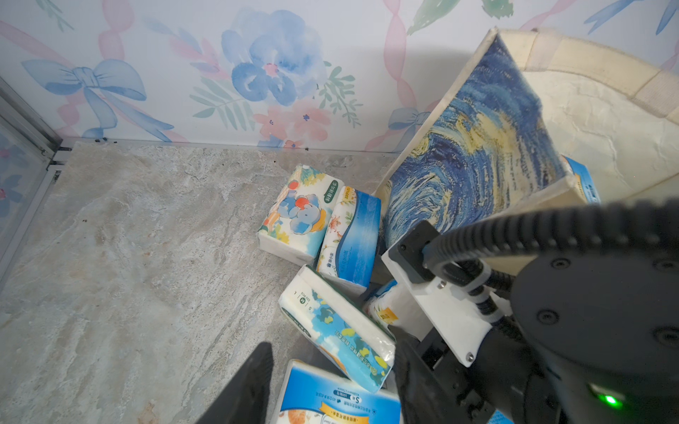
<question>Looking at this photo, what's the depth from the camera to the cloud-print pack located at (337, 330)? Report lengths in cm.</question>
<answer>26.4 cm</answer>
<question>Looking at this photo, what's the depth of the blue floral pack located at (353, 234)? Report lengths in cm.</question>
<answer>32.4 cm</answer>
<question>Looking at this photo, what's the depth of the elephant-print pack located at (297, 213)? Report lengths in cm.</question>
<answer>35.4 cm</answer>
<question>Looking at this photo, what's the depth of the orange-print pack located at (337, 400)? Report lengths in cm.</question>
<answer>25.2 cm</answer>
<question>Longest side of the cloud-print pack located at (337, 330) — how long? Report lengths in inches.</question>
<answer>5.5 in</answer>
